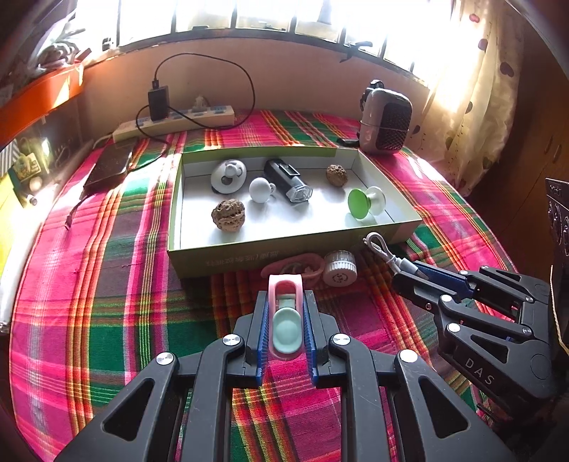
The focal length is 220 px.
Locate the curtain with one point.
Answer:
(473, 89)

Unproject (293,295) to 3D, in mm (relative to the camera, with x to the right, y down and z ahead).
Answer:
(5, 28, 112)

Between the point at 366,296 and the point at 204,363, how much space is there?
0.482ft

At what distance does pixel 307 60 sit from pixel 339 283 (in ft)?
1.742

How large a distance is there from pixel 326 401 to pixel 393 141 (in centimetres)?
42.4

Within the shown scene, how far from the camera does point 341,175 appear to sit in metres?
0.254

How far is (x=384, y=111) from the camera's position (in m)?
0.301

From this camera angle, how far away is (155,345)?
0.122 metres

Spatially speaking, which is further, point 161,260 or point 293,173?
point 293,173

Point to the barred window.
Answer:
(248,17)

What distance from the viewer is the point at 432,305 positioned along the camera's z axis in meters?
0.111

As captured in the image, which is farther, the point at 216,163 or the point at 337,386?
the point at 216,163

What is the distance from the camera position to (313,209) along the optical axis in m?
0.235

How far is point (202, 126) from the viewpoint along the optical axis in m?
0.347

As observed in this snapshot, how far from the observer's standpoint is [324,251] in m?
0.184

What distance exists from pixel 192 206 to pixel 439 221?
33.0 cm

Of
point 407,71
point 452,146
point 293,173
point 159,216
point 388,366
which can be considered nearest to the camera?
point 388,366

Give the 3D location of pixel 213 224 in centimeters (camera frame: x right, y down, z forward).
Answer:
(-6.7, -1.6, 20.0)

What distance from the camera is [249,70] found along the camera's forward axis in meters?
0.393
